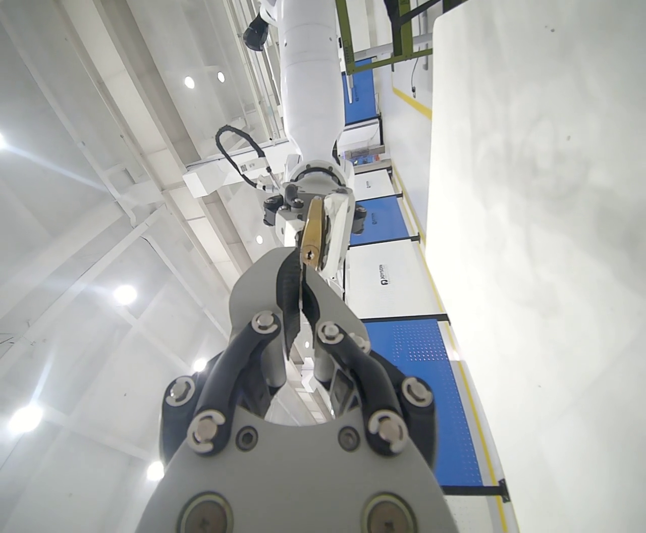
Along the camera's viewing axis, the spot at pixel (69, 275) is 2.11 metres out.
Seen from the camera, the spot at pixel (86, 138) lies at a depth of 2.37 metres.
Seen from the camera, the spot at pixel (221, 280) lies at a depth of 4.09 metres.
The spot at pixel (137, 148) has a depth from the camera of 2.96 metres.
